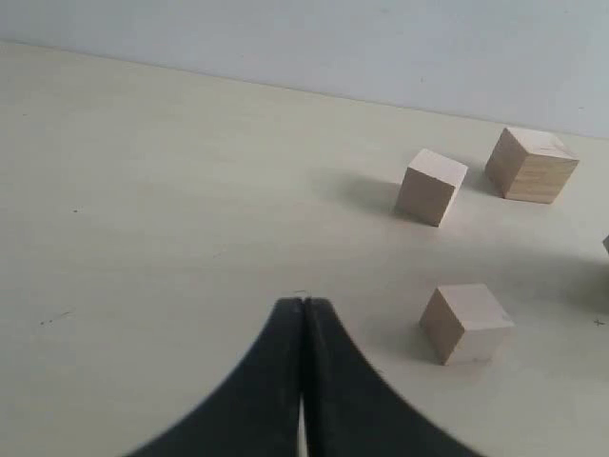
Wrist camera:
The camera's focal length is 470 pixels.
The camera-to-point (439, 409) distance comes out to two hundred ninety-nine millimetres.
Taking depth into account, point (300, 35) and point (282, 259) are three hundred fifty-eight millimetres apart.
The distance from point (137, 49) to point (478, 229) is four hundred eighty-nine millimetres.
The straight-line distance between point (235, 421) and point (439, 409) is two hundred sixty-nine millimetres.
